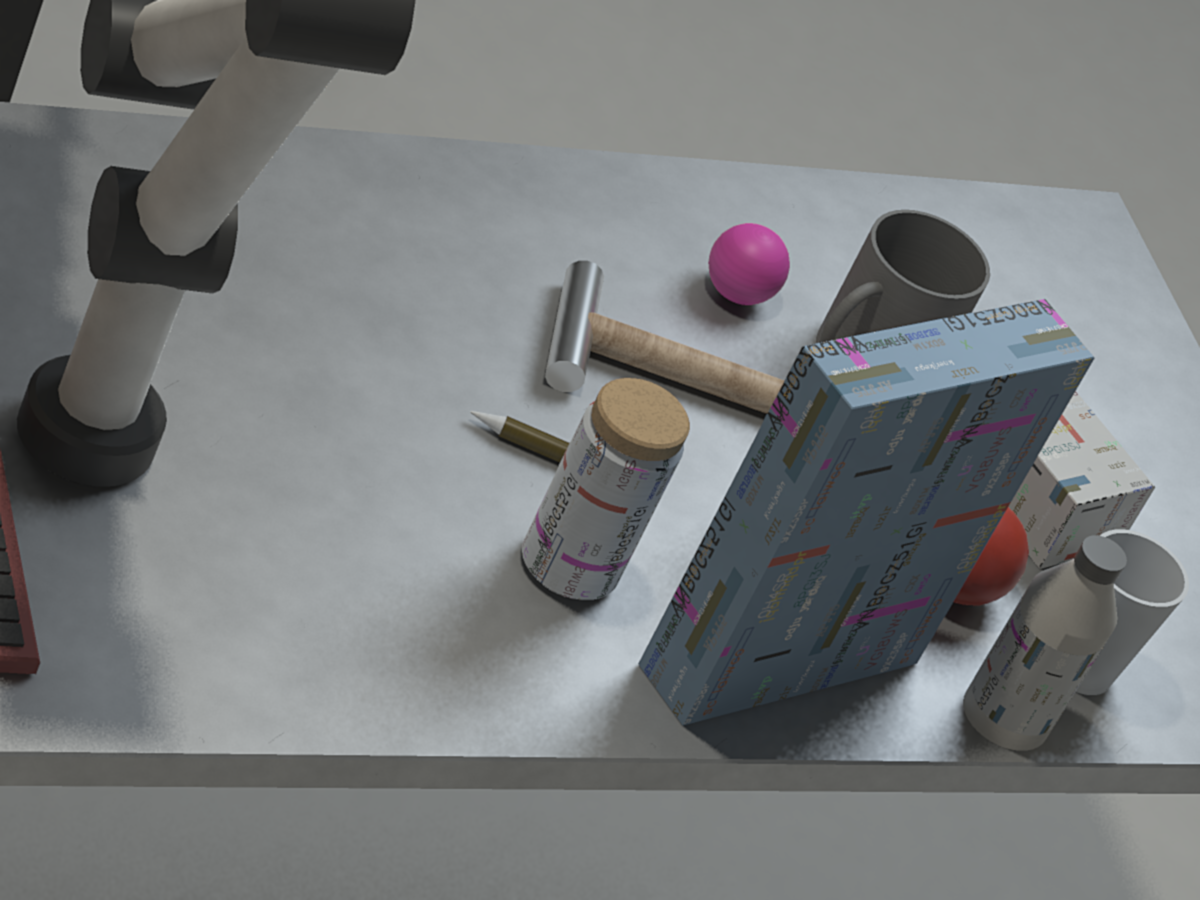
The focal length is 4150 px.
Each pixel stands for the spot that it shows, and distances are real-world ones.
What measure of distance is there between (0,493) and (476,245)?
475 millimetres

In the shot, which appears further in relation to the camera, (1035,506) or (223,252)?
(1035,506)

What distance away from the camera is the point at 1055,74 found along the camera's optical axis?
15.507 ft

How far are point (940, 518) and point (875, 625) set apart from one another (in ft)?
0.319

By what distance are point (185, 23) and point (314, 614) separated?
15.67 inches

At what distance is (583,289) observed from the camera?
2797mm

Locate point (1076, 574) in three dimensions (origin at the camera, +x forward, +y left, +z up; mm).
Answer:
(2583, -297, -78)

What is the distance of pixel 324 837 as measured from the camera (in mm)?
3497

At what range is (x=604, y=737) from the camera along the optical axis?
253.4cm

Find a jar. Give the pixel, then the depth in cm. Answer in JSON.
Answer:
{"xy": [606, 489], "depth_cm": 254.4}

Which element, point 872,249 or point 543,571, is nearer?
point 543,571

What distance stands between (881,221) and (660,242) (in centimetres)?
16.5

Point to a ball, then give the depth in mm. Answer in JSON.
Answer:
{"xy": [749, 263], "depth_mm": 2849}

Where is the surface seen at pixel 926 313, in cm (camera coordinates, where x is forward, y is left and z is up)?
(281.1, -22.1, 9.3)

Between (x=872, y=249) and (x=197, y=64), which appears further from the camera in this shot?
(x=872, y=249)

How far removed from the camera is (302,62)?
219.3 cm

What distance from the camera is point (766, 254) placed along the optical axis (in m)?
2.852

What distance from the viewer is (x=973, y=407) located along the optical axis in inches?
97.11

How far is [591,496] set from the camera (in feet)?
8.371
